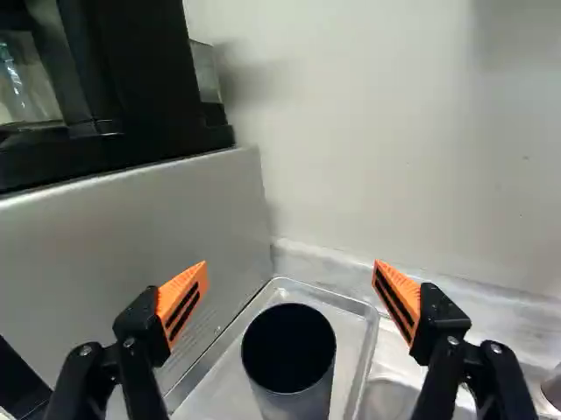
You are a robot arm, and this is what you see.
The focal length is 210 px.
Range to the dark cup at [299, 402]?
Its depth is about 16.3 cm.

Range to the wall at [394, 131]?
Its depth is about 32.7 cm.

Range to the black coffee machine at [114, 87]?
Its depth is about 21.2 cm.

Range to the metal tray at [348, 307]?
Its depth is about 42.2 cm.

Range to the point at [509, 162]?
Its depth is about 27.5 cm.

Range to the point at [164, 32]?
Its depth is about 24.5 cm.

